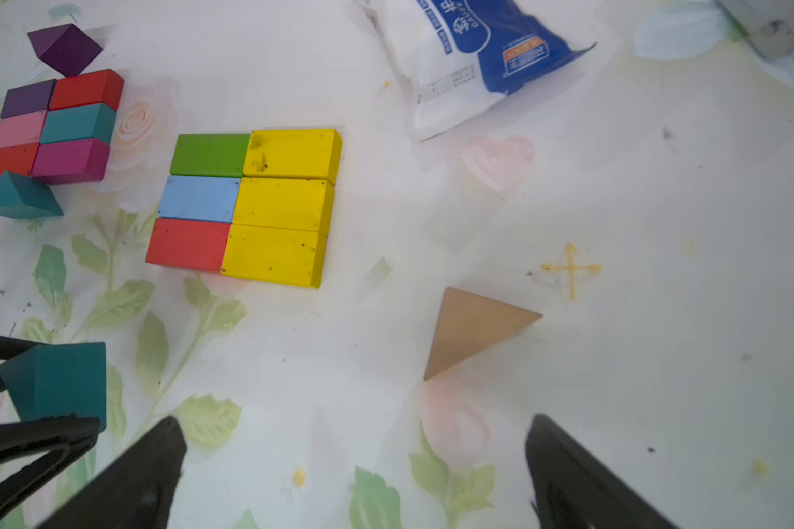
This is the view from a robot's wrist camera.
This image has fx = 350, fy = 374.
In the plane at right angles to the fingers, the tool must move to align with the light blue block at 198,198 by 106 millimetres to the left and 2 millimetres up.
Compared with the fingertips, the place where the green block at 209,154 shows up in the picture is higher.
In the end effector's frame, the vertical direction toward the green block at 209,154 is up.
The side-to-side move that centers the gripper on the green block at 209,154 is 101 millimetres to the left.
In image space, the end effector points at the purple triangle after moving up.
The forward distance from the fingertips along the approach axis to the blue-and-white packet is 156 millimetres.
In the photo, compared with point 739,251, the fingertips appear lower.
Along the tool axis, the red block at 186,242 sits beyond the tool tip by 138 millimetres.
